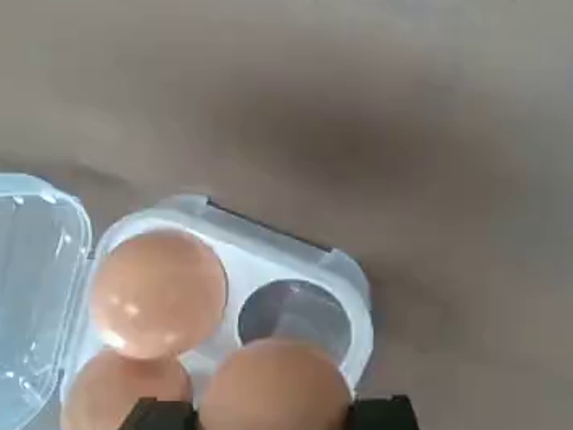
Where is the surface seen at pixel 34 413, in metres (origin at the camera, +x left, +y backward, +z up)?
(0.094, -0.235, -0.074)

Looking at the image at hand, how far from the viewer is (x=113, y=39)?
23.4 cm

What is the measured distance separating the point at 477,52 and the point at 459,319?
0.102m

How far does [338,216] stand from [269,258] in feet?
0.125

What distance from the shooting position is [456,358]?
247 mm

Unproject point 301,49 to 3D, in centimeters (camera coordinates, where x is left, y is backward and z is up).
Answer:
(-0.6, -22.4, 5.9)

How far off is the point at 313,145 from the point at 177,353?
8.9 centimetres

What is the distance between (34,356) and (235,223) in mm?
91

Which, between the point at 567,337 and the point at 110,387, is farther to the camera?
the point at 567,337

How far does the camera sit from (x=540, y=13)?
0.209 metres

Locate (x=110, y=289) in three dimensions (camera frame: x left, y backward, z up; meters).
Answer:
(0.054, -0.195, -0.023)

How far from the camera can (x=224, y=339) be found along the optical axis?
0.741ft

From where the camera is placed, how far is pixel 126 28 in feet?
0.763

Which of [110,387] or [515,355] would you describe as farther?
[515,355]

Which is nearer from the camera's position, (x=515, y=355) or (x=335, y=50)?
(x=335, y=50)

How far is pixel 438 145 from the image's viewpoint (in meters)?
0.226

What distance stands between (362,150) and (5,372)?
6.18 inches

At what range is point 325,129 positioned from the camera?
231mm

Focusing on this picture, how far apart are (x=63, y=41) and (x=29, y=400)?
0.135 meters

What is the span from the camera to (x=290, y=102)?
0.755ft

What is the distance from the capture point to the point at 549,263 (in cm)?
23.1
